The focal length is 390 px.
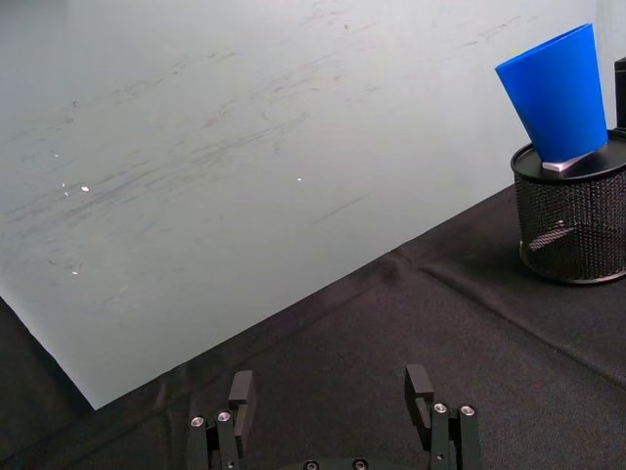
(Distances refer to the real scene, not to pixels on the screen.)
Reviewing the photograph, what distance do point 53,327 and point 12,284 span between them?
9.4 centimetres

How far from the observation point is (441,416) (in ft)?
0.464

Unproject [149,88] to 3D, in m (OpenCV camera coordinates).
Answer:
(-0.253, -0.215, 0.586)

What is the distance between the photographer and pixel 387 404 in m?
0.278

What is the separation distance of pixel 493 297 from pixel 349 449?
176mm

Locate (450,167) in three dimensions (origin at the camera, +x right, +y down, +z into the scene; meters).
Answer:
(0.287, -0.129, 0.813)

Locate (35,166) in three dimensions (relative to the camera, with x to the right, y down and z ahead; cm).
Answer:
(-41.2, -9.2, 56.4)

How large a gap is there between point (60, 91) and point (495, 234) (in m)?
0.611

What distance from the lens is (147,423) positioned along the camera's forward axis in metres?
0.355

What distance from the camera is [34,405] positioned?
55.7cm

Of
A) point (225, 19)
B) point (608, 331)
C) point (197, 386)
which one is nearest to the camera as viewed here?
point (608, 331)

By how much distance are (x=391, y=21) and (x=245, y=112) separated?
31.1 cm

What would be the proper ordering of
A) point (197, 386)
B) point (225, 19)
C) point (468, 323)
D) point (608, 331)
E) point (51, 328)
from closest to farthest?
point (608, 331) < point (468, 323) < point (197, 386) < point (225, 19) < point (51, 328)

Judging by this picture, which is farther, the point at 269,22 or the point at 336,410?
the point at 269,22

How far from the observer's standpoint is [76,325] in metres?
0.646

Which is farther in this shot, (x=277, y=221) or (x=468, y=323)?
(x=277, y=221)

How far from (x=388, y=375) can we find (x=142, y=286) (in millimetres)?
510

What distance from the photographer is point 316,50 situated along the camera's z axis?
65.3 centimetres

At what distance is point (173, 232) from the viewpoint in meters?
0.658

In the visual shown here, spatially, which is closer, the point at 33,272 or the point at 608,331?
the point at 608,331

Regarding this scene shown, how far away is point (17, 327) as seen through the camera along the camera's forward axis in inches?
22.07

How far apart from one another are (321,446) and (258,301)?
0.495 m

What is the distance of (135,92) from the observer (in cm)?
58.1
